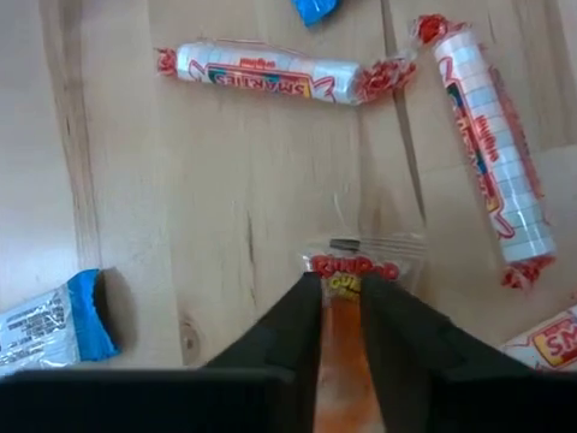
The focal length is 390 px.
What's the range from the camera to the point at (367, 105)?
A) 11.8 cm B) 6.2 cm C) 42.8 cm D) 22.5 cm
Answer: A
Based on this photo, what's the distance between the point at (367, 105) and the point at (518, 177)?
A) 2.3 cm B) 20.9 cm C) 10.0 cm D) 4.8 cm
Answer: D
Give me the depth of the point at (30, 166).
A) 4.0 cm B) 34.4 cm C) 8.2 cm D) 16.8 cm
Answer: D
How far is the point at (263, 28) from where the picture was taken?
A) 13.3 cm B) 7.0 cm
Answer: A
Give me the range from the camera to the point at (487, 196).
A) 6.9 cm B) 10.0 cm
Answer: B
The point at (393, 35) — depth?
A) 4.7 cm B) 7.4 cm C) 18.5 cm D) 11.7 cm
Answer: D
So which is further, the point at (261, 100) or the point at (518, 177)?
A) the point at (518, 177) B) the point at (261, 100)
Answer: B
